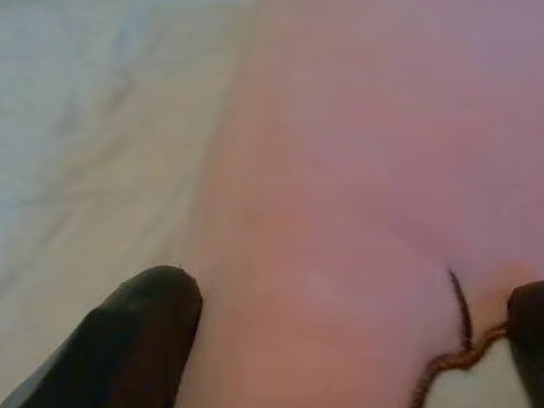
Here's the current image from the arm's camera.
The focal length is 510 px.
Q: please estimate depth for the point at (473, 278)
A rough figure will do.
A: 0.10 meters.
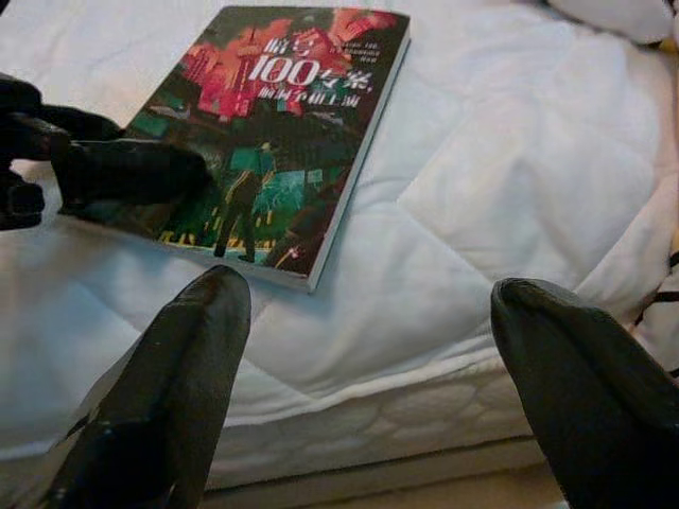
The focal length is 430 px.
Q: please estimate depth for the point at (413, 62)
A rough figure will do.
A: 0.29 meters.
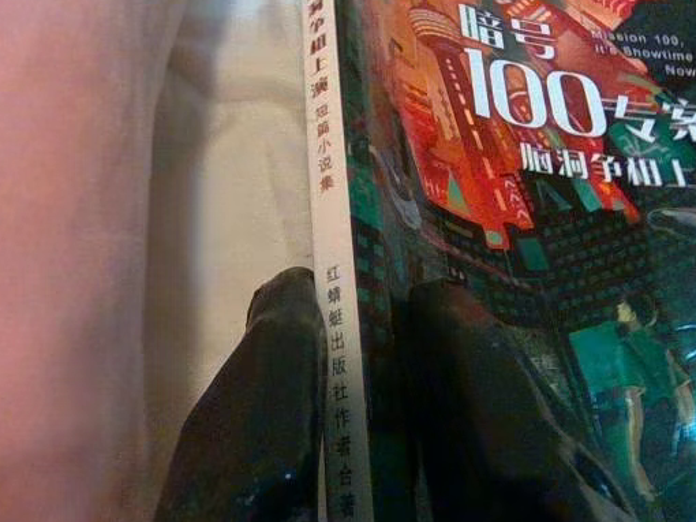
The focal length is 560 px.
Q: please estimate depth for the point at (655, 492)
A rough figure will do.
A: 0.11 meters.
